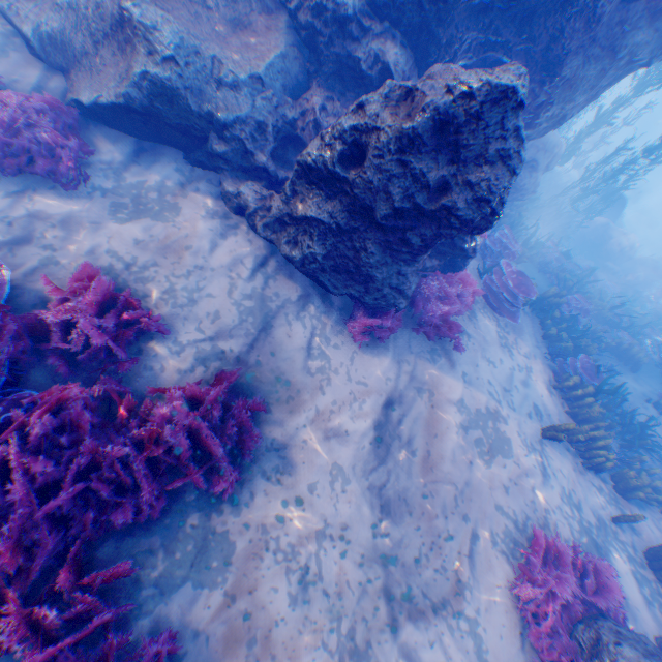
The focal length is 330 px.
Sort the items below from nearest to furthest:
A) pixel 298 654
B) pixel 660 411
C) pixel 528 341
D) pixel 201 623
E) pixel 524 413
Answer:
1. pixel 201 623
2. pixel 298 654
3. pixel 524 413
4. pixel 528 341
5. pixel 660 411

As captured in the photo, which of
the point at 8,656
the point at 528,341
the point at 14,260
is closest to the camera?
the point at 8,656

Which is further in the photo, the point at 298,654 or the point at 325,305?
the point at 325,305

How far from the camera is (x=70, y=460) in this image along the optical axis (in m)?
3.24

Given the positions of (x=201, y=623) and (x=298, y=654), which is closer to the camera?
(x=201, y=623)

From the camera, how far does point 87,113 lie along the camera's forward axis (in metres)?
5.82

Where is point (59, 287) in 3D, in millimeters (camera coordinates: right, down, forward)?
(-3675, -595, 4480)

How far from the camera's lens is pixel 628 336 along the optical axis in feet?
39.7

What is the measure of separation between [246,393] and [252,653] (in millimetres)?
2851

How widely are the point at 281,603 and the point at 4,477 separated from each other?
3075 mm

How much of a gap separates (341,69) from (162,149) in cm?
364

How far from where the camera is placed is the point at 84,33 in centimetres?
550

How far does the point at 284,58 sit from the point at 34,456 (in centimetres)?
681

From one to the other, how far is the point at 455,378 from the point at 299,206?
4.38m

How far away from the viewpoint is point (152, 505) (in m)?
3.61

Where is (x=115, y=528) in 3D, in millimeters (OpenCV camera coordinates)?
(-2207, 2016, 3387)

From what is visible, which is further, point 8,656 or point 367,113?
point 367,113

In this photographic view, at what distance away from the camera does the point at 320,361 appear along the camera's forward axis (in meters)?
5.62

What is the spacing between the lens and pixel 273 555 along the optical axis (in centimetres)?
400

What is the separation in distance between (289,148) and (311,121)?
0.64 m

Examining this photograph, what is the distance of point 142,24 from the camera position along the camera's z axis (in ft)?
16.1

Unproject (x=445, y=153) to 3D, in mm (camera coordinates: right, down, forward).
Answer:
(1393, -2163, 4035)

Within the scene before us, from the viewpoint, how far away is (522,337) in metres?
9.09
